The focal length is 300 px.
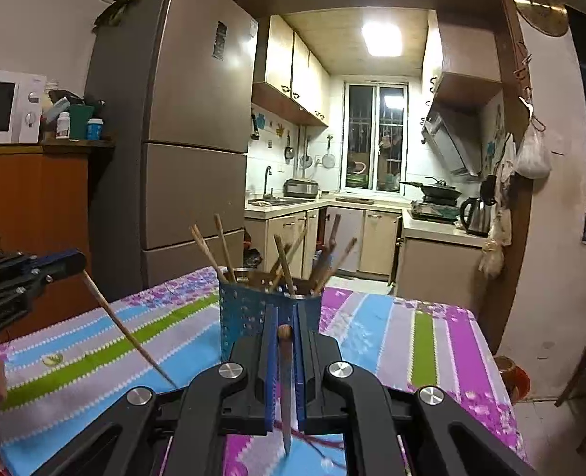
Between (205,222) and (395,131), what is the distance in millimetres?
2889

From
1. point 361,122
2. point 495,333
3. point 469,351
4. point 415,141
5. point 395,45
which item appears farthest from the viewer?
point 361,122

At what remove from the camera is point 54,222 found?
75.2 centimetres

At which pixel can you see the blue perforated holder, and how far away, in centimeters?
[255, 308], 37.9 centimeters

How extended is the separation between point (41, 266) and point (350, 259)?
306.2 centimetres

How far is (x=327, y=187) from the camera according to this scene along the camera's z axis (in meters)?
3.499

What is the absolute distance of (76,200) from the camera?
82.8 cm

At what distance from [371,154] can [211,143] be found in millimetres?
2708

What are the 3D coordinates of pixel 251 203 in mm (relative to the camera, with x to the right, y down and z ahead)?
(-296, -245, 2098)

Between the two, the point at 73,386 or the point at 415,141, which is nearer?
the point at 73,386

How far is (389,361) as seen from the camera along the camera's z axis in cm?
44.2

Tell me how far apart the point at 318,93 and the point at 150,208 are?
253.5 centimetres

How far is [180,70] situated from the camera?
853 millimetres

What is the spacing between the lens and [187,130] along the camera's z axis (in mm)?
950

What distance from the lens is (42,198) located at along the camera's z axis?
27.35 inches

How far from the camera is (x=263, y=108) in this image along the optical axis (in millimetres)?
2629

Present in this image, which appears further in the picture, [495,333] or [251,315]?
[495,333]

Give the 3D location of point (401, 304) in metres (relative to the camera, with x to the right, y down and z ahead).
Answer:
(0.270, 0.164, 0.690)
